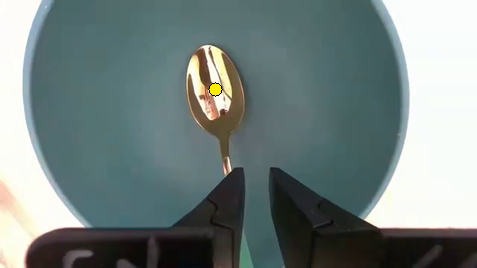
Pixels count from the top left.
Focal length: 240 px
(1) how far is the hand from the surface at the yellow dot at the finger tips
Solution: 7.0 cm
